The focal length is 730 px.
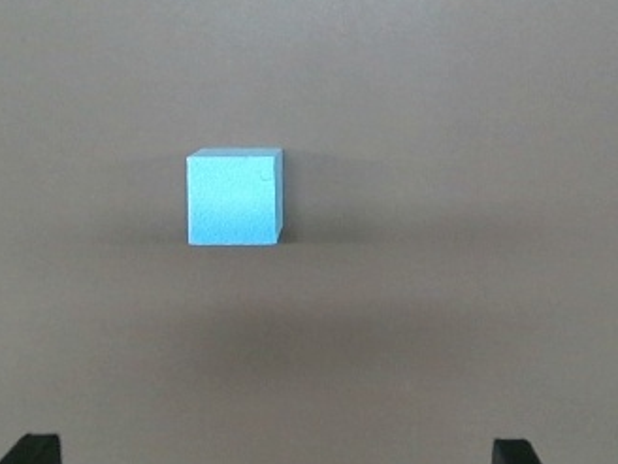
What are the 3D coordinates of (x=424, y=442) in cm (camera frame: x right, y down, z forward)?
(9.2, 16.5, 58.9)

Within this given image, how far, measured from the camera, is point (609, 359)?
0.567 m

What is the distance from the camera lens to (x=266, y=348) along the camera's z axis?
576mm

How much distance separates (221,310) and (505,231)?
8.84 inches

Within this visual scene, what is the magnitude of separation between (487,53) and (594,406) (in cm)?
28.8

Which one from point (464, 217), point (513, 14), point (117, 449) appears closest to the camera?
point (513, 14)

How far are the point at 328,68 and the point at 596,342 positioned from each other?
293 mm

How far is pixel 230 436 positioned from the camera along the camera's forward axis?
23.41 inches

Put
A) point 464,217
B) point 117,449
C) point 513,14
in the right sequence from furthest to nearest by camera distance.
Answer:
point 117,449 → point 464,217 → point 513,14

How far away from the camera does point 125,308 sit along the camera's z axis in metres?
0.573

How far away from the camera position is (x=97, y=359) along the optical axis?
0.583m

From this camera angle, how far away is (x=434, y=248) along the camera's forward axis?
552mm

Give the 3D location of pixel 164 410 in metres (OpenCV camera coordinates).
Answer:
(-0.114, 0.140, 0.591)

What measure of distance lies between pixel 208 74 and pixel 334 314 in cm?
20.4

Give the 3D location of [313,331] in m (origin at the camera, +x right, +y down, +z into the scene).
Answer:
(0.004, 0.075, 0.571)

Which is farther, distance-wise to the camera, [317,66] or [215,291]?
[215,291]

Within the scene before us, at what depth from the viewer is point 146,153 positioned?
0.544 metres

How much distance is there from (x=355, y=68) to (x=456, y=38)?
0.076m

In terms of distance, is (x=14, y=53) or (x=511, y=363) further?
(x=511, y=363)

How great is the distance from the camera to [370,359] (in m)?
0.575

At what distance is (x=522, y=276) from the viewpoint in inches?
21.82

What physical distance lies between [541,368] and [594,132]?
0.186 m
